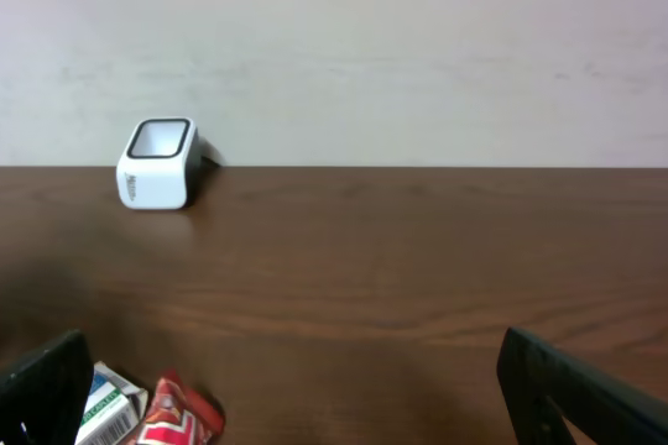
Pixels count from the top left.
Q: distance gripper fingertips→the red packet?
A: 17.2 cm
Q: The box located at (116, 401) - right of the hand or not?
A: No
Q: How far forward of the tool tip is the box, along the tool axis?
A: 10.5 cm
